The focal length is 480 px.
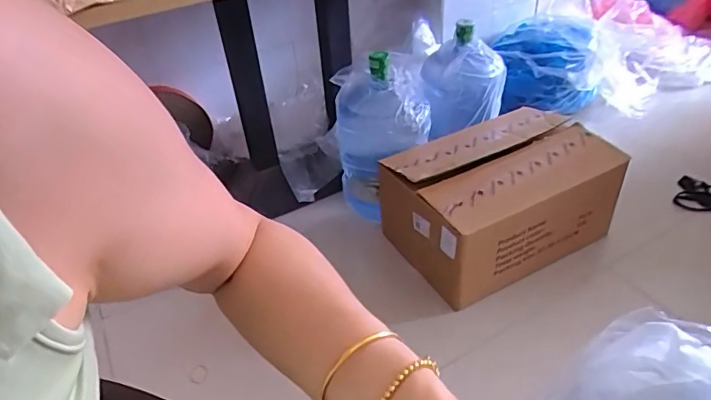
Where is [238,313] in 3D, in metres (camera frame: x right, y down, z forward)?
(-0.079, 0.077, 0.325)

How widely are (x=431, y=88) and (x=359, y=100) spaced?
0.28 m

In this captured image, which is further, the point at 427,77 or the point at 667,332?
the point at 427,77

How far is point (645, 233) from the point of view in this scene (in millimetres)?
1353

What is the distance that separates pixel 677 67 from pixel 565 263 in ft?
3.72

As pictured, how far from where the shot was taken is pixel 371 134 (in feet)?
4.25

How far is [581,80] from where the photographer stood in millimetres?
1643

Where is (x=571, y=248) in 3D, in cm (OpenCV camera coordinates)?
(58.2, 13.1, 129.2)

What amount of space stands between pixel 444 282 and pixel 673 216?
2.462 ft

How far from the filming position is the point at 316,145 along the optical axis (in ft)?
5.26

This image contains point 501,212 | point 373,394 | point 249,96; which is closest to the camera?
point 373,394

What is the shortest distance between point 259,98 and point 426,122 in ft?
1.73

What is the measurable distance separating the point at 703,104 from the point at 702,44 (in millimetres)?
262

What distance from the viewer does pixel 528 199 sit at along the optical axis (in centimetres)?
111.6

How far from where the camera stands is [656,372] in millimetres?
396

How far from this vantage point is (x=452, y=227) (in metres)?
1.07

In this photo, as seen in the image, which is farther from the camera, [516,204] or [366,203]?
[366,203]

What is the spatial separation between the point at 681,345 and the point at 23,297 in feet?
1.50

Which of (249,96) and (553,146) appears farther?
(249,96)

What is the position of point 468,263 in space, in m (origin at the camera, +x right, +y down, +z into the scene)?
(0.262, 0.147, 1.113)

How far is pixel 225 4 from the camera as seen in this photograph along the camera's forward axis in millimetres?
1289

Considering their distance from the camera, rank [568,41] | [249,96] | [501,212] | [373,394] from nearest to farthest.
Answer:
1. [373,394]
2. [501,212]
3. [249,96]
4. [568,41]

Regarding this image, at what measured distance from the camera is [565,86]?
166.3 cm
